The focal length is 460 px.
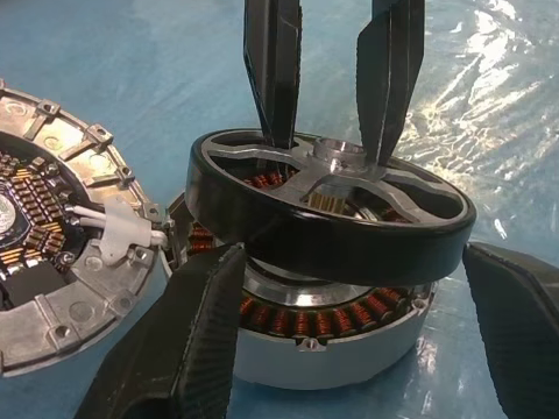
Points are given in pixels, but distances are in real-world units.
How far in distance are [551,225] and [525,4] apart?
0.306 meters

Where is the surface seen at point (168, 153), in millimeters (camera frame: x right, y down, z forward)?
(-62, -31, 258)

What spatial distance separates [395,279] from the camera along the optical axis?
0.110 meters

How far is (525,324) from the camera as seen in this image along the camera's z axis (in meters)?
0.074

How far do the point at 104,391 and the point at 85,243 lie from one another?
74 mm

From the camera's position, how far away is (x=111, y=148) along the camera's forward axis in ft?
0.480

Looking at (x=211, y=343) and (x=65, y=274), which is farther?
(x=65, y=274)

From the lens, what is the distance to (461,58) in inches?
12.73

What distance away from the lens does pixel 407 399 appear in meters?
0.143

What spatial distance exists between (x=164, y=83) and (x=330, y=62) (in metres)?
0.119

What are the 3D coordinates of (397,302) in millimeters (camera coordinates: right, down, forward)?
(36, 28, 134)

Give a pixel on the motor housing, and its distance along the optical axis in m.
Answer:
(331, 336), 0.125 m

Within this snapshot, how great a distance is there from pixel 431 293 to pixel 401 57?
75mm

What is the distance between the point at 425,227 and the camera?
10.7 centimetres

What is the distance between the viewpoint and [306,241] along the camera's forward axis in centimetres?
10.2

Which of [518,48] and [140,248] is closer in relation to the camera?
[140,248]

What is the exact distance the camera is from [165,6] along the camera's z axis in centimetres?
44.8

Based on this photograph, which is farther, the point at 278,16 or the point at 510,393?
the point at 278,16
